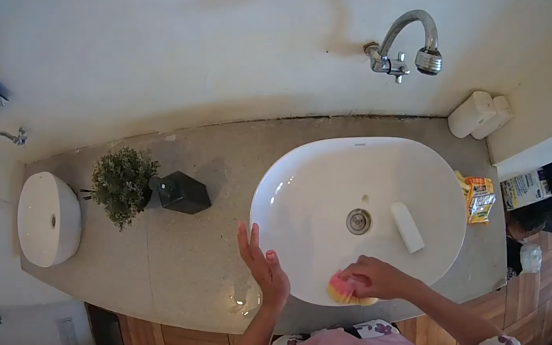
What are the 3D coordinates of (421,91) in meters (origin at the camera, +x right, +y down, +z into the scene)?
(0.379, -0.221, 0.541)

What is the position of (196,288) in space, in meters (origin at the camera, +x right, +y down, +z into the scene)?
(-0.231, 0.317, 0.601)

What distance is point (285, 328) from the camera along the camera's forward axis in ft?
1.858

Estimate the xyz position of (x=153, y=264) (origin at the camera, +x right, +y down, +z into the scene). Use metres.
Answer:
(-0.377, 0.272, 0.634)

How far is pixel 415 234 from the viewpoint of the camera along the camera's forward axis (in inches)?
19.22

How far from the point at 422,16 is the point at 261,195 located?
42.8 cm

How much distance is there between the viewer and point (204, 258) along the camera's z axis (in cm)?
62.1

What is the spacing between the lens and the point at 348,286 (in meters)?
0.427

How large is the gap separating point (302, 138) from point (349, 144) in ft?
0.582

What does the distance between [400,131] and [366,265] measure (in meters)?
0.404

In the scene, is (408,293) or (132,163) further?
(132,163)

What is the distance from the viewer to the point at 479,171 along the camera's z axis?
578 millimetres

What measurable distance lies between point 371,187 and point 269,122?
0.337 meters

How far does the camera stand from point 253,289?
57.9cm

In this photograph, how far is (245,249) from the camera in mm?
438

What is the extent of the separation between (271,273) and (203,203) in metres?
0.289

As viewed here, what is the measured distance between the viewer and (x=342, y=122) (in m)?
0.671

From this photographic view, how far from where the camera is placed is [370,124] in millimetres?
657

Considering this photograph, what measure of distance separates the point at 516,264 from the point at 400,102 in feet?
4.880
